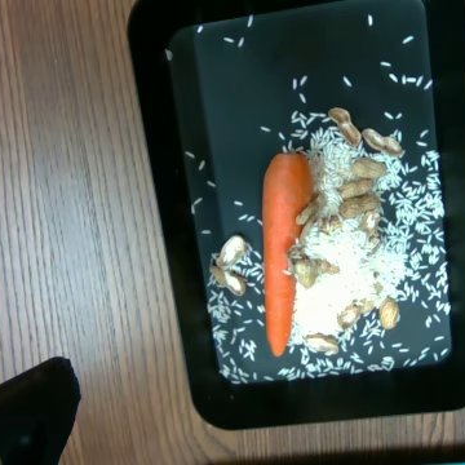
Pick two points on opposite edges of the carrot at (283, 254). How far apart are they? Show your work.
Actual size: about 13.7 cm
Edge pixels: (278, 356), (289, 154)
Apparent size = sqrt((289 - 278)^2 + (356 - 154)^2) = 202 px
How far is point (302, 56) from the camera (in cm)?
26.7
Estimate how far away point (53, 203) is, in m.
0.294
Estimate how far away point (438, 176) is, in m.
0.274
